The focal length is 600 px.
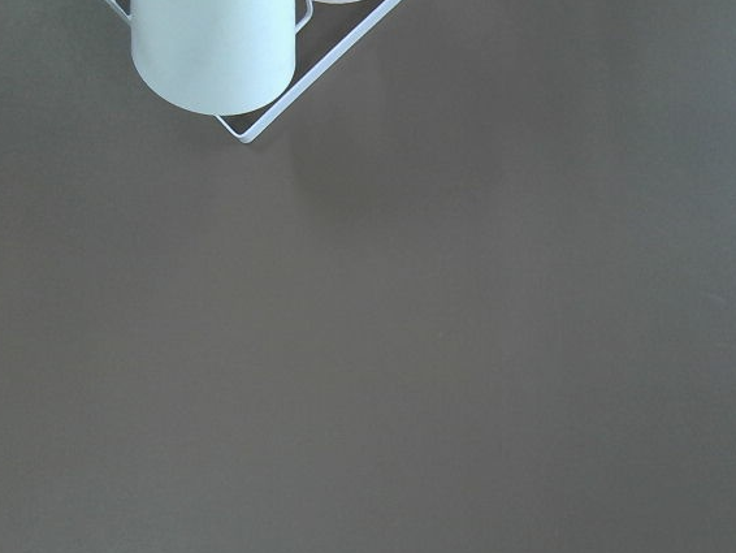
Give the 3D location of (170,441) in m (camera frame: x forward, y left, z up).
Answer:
(0.361, 0.116, -0.098)

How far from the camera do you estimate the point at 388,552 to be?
35.1cm

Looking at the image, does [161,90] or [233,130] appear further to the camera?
[233,130]

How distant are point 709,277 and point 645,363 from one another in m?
0.062

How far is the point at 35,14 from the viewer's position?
1.219ft

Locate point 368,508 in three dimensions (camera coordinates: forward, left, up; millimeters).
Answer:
(353, 0, -134)

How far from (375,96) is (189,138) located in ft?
0.374

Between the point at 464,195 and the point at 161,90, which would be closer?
the point at 161,90

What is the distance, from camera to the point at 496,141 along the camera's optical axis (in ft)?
1.159

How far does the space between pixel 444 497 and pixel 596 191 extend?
0.649 ft

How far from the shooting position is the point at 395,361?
1.160ft

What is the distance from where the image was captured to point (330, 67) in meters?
0.359

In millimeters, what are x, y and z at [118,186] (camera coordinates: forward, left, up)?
(366, 150, 54)

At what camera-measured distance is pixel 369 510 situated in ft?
1.156

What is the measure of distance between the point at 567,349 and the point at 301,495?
17.7 cm

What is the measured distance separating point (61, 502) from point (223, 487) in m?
0.098

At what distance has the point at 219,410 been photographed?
359 millimetres

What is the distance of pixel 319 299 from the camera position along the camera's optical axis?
357 mm

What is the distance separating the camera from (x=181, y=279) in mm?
363

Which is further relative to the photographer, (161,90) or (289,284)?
(289,284)

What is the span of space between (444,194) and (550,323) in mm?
97
